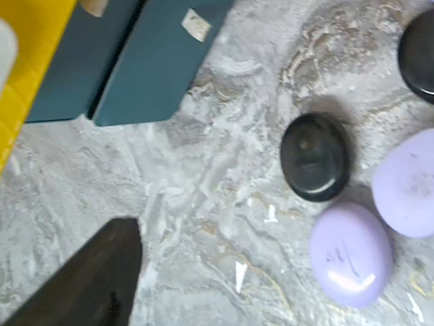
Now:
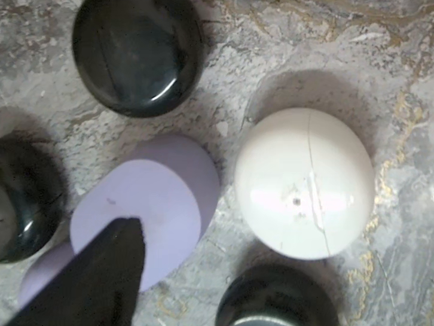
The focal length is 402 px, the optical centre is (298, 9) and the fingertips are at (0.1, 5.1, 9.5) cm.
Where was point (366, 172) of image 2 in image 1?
out of view
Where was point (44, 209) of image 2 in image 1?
[346, 165]
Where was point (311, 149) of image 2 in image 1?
out of view
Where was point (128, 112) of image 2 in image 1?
[432, 98]
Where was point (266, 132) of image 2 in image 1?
out of view
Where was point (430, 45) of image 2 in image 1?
out of view
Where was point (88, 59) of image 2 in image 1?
[410, 56]
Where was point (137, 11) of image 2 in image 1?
out of view
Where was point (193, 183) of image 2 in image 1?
out of view
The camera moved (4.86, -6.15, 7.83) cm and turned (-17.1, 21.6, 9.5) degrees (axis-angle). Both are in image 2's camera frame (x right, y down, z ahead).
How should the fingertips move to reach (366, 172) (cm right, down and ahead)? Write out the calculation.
Same point in image 1: out of view, so can't triangulate
Depth ≈ 13.2 cm
Right of the camera ≈ 2.3 cm
Down from the camera ≈ 5.0 cm
From the fingertips = (right, down, depth) - fingertips = (2.3, 5.0, 13.2) - (0.1, 5.1, 9.5) = (2.2, -0.1, 3.7) cm
Between the fingers? no
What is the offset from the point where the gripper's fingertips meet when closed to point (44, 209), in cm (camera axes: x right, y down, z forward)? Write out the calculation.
Same point in image 1: (346, 165)
Lens distortion: small
With the camera's turn undone = (346, 165) rotated by (17.1, -21.6, -9.5) degrees = (208, 42)
Shift in y = 42 - 209 = -167 px
Pixels from centre = 42 - 9 = 33 px
Depth = (focal length * move down - pixels from centre * move ahead) / shift = (402 * (-6.15) - 33 * 7.83) / (-167) = (-2472.3 - 258.39) / (-167) = -2730.69 / (-167) = 16.4 cm
Right of the camera ≈ -10.4 cm
Down from the camera ≈ 7.6 cm
From the fingertips = (right, down, depth) - fingertips = (-10.4, 7.6, 16.4) - (0.1, 5.1, 9.5) = (-10.5, 2.5, 6.9) cm
Between the fingers? no
